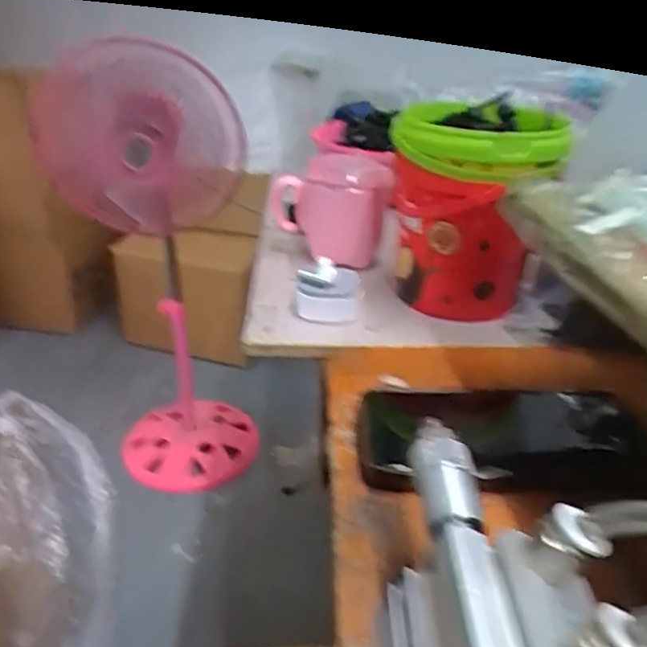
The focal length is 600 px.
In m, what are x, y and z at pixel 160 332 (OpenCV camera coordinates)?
(-0.465, 0.025, 1.707)

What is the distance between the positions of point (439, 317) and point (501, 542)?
33.6 cm

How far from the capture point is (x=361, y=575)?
278 millimetres

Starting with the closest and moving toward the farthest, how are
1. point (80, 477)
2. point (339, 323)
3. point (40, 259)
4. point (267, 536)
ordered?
point (339, 323), point (80, 477), point (267, 536), point (40, 259)

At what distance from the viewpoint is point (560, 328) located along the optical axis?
0.463 m

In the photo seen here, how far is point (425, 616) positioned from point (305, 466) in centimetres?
125.9

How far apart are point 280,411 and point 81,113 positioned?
2.949 ft

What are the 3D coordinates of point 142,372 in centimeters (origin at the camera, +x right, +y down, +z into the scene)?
(-53.2, 14.4, 176.0)

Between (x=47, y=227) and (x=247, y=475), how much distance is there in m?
0.872

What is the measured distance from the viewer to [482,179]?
42.5cm

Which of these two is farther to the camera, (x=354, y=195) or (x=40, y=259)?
(x=40, y=259)

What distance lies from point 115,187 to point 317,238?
514 millimetres

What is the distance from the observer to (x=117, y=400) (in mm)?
1827

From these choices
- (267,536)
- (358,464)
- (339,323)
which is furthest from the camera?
(267,536)

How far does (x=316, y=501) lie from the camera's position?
51.10 inches

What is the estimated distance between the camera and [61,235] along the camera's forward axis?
64.18 inches

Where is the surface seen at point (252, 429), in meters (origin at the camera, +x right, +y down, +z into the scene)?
(-0.170, 0.255, 1.446)

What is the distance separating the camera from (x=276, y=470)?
4.483ft

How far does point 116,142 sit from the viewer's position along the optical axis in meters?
0.983

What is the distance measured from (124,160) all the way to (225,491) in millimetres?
711

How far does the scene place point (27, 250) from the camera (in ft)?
5.401

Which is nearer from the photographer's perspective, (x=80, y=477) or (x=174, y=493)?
(x=80, y=477)

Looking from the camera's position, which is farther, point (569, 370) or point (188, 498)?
point (188, 498)
